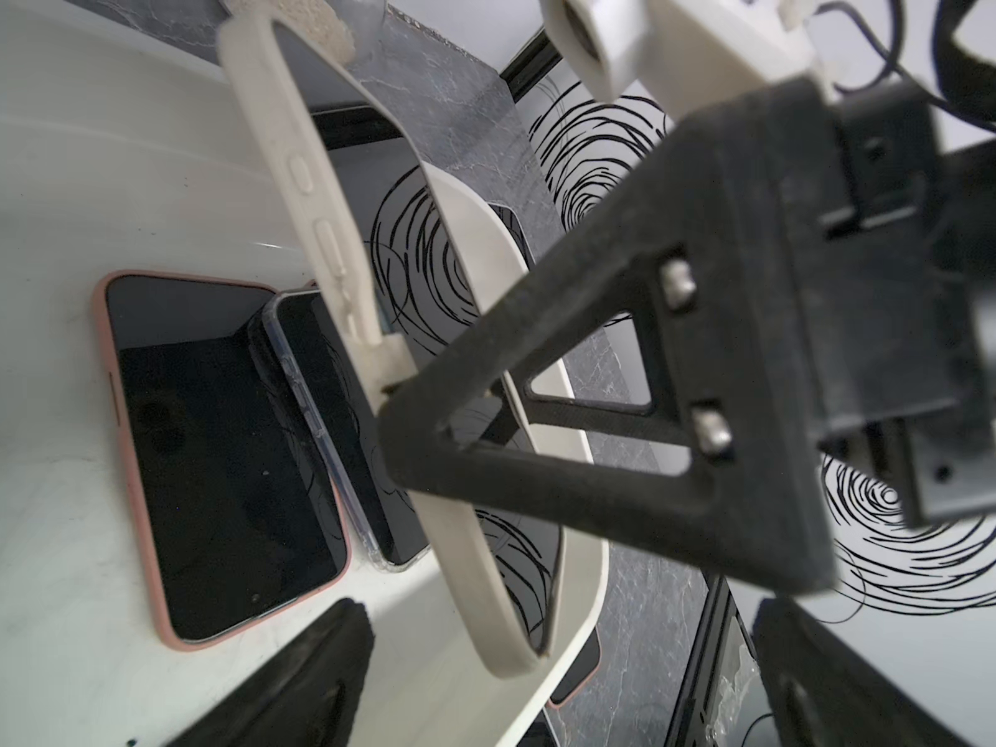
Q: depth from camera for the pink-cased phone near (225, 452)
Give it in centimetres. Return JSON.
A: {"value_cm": 18.4}
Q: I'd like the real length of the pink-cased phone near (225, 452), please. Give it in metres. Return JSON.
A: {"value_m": 0.148}
